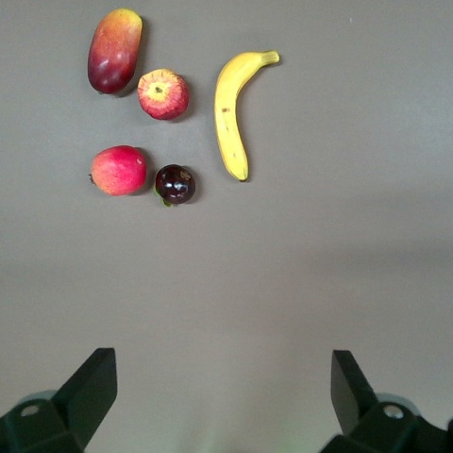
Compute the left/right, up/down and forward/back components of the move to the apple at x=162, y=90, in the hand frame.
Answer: The move is 4.2in left, 8.9in up and 14.1in forward.
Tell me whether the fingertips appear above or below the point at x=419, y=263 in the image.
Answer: In the image, the fingertips are below the point at x=419, y=263.
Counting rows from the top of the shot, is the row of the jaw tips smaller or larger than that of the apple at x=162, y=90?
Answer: The row number is larger for the jaw tips.
